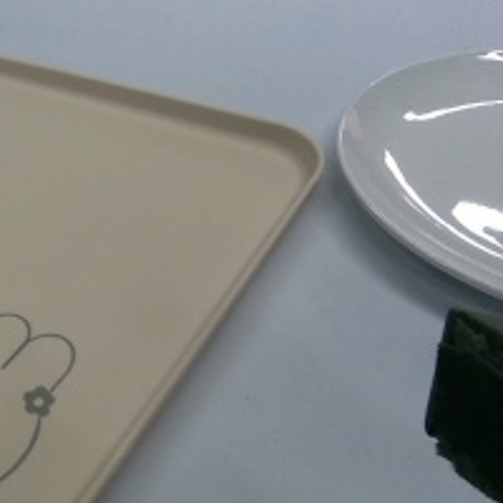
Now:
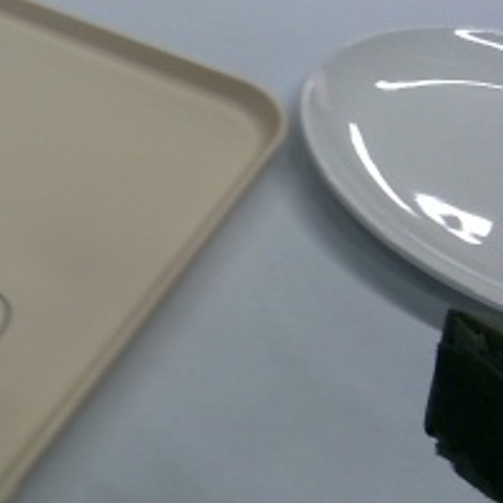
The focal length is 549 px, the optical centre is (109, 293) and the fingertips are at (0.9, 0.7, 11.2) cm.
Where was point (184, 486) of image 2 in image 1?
out of view
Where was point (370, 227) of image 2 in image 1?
[414, 249]
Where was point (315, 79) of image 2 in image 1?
[348, 116]
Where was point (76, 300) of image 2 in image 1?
[134, 338]
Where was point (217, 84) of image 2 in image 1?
[255, 130]
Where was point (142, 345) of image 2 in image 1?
[198, 376]
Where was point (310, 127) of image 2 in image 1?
[347, 161]
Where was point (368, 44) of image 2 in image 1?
[397, 77]
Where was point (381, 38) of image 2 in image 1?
[409, 71]
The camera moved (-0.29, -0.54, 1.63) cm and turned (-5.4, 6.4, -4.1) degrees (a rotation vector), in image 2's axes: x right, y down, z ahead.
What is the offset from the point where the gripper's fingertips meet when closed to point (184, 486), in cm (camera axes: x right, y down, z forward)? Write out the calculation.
Same point in image 1: out of view, so can't triangulate
Depth ≈ 15.9 cm
Right of the camera = (x - centre x) × depth / focal length = (184 - 109) × 15.9 / 549 = 2.2 cm
Down from the camera = (y - centre y) × depth / focal length = (486 - 293) × 15.9 / 549 = 5.6 cm
Offset = (right, down, depth) - fingertips = (2.2, 5.6, 15.9) - (0.9, 0.7, 11.2) = (1.3, 4.9, 4.7) cm
Between the fingers? no
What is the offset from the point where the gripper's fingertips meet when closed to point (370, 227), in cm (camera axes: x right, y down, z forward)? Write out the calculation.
Same point in image 1: (414, 249)
Lens distortion: small
With the camera's turn undone = (414, 249) rotated by (5.4, -6.4, 4.1) degrees = (345, 219)
Shift in x = 345 - 370 = -25 px
Pixels from centre = 345 - 109 = 236 px
Depth = (focal length × move right - pixels from centre × move ahead) / shift = (549 × (-0.29) - 236 × 1.63) / (-25) = (-159.21 - 384.68) / (-25) = -543.89 / (-25) = 21.8 cm
Right of the camera = (x - centre x) × depth / focal length = (370 - 109) × 21.8 / 549 = 10.4 cm
Down from the camera = (y - centre y) × depth / focal length = (227 - 293) × 21.8 / 549 = -2.6 cm
Offset = (right, down, depth) - fingertips = (10.4, -2.6, 21.8) - (0.9, 0.7, 11.2) = (9.5, -3.3, 10.6) cm
Between the fingers? no
